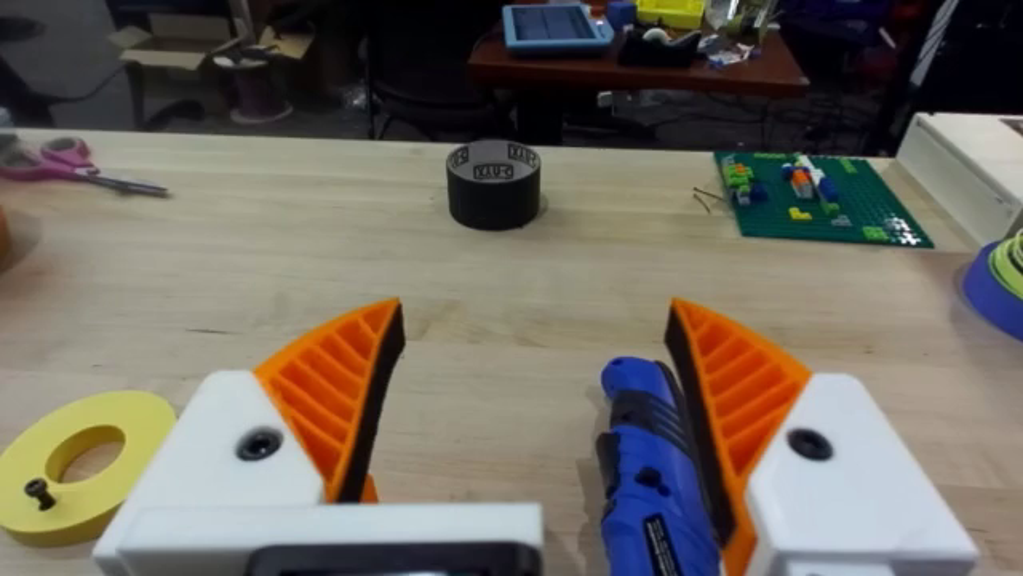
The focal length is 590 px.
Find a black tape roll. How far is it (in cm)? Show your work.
Location: (491, 181)
Edges: (448, 184), (539, 184)
Apparent span = 539 - 448 = 91 px
True span ≈ 7.8 cm
Distance = focal length · true span / apparent span = 590 · 7.8 / 91 = 50.6 cm
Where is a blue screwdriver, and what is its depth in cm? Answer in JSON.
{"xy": [649, 464], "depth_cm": 28.3}
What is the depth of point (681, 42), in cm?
111.1
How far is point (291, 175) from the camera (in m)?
0.59
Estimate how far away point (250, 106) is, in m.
2.68
